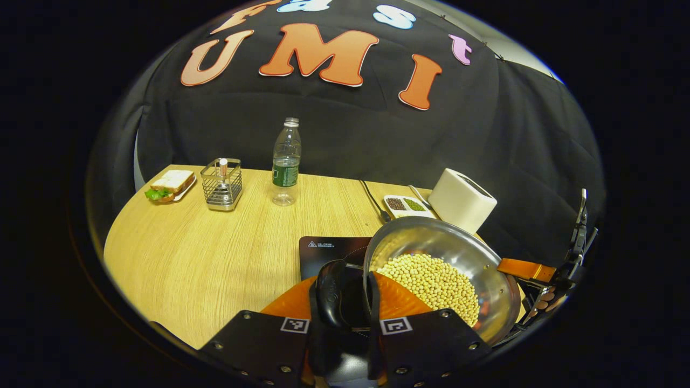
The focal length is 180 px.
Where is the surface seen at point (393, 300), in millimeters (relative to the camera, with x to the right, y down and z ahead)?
(31, 75, 89)

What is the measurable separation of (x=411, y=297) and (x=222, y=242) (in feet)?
1.068

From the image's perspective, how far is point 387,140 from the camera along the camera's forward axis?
59.7 cm

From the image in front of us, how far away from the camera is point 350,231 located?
382 millimetres

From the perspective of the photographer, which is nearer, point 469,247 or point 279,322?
point 279,322

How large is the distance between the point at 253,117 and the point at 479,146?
39.06 inches

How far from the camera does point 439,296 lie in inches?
7.14

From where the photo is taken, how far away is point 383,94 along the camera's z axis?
481 mm

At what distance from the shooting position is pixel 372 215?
453 millimetres

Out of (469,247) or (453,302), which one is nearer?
(453,302)

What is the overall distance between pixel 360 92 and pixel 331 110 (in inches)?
4.86

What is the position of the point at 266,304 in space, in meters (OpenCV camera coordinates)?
(-0.117, 0.181, 0.191)

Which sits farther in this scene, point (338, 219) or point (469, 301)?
point (338, 219)

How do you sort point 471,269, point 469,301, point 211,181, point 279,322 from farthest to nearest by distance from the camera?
point 211,181 > point 471,269 > point 469,301 > point 279,322

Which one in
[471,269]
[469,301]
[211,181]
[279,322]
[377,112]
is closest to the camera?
[279,322]

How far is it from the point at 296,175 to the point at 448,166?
26.58 inches

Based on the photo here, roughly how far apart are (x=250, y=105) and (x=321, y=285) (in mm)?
636

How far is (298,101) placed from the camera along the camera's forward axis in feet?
1.546

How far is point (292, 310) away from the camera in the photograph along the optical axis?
77mm

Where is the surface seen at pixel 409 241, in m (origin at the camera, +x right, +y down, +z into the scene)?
(0.102, 0.078, 0.247)

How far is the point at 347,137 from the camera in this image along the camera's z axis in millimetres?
571

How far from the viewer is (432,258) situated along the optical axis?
0.253 m

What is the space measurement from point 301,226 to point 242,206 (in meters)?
0.155
